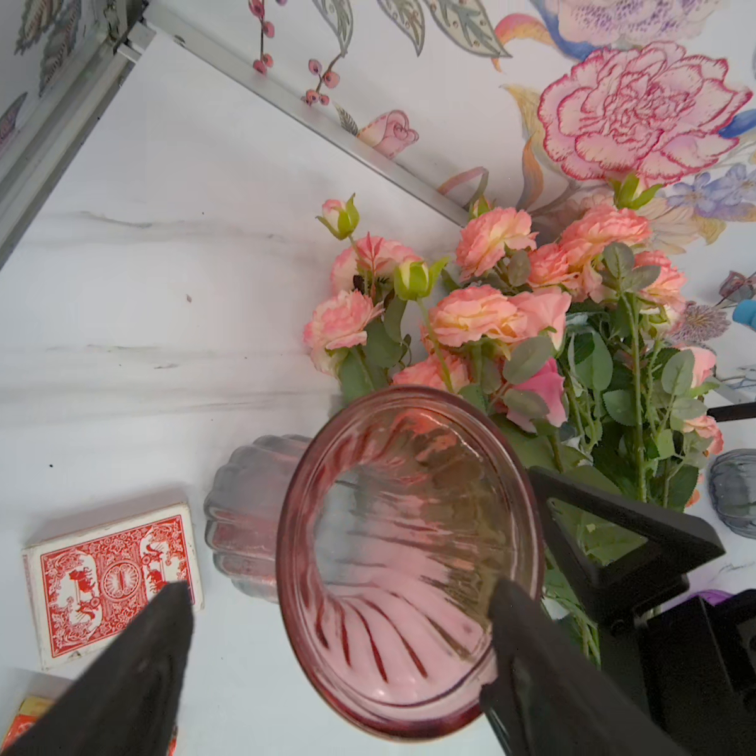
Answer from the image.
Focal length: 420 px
Tell me how much farther the gripper must advance to line up with the red-backed playing card located at x=94, y=573. (in cm)
11.7cm
Please report the left/right offset of the red-backed playing card located at x=94, y=573 from the gripper. (in cm)
left by 15.2cm
